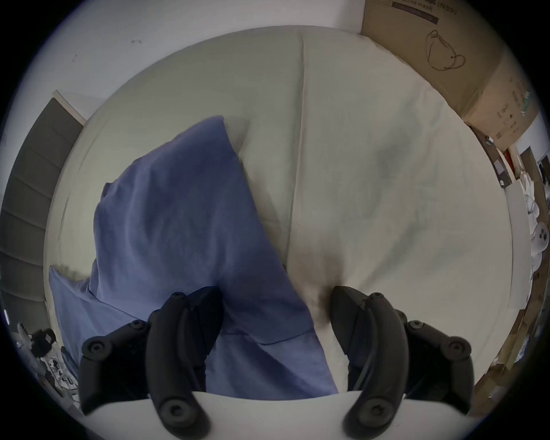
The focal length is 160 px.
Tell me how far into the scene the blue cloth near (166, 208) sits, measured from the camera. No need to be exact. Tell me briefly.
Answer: 12 centimetres or so.
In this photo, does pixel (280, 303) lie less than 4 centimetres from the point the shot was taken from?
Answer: no
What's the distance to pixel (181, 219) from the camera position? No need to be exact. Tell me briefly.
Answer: About 12 centimetres from the camera.
